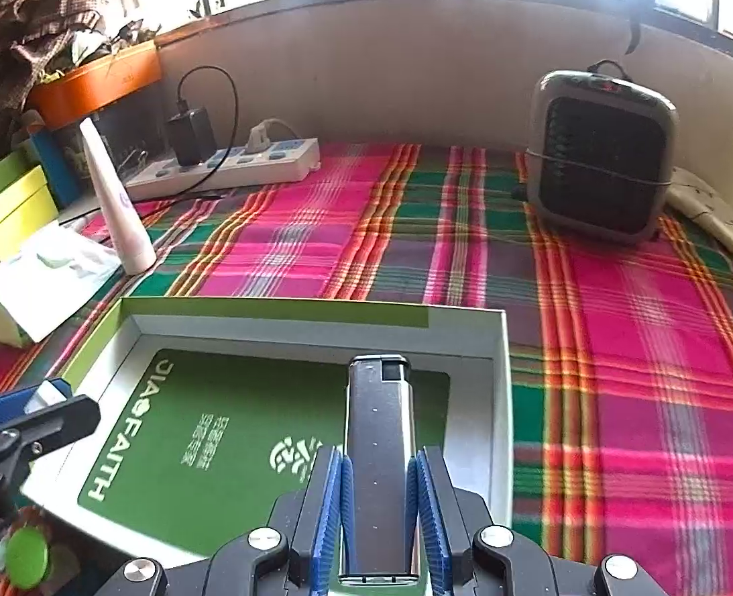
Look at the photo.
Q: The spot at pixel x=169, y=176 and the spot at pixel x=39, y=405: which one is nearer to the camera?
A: the spot at pixel x=39, y=405
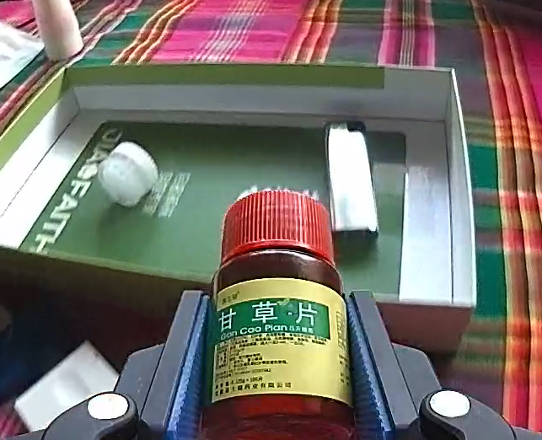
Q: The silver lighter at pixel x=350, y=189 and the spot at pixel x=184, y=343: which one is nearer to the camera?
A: the spot at pixel x=184, y=343
